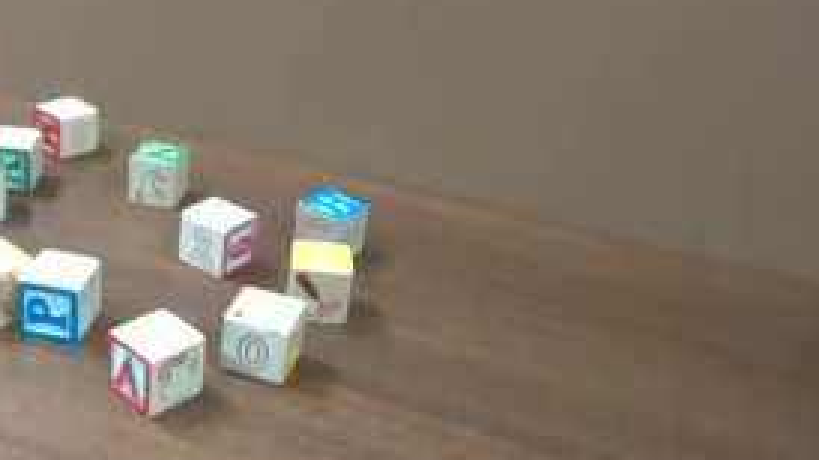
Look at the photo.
Input: width of the numeral cube at column 156, row 368? (in mm)
Output: 37
Input: I need the width of the cream cube at column 261, row 336. (in mm)
Output: 36
Input: Between the cream cube at column 261, row 336 and the numeral cube at column 156, row 368, what's the distance? (in mm)
Output: 53
